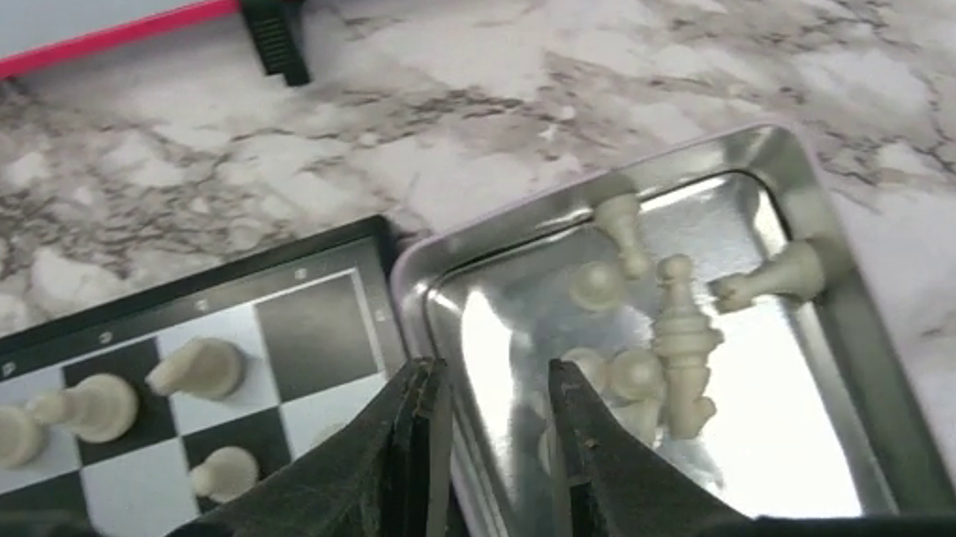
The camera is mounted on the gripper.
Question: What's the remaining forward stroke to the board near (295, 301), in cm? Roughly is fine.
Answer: Approx. 7 centimetres.

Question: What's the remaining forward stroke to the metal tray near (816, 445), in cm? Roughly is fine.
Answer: Approx. 3 centimetres.

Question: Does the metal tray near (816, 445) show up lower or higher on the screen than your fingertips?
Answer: Lower.

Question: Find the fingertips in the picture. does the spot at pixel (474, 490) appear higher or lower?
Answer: Lower.

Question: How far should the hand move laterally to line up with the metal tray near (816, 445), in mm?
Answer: 92 millimetres right.

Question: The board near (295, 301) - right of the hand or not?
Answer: No.

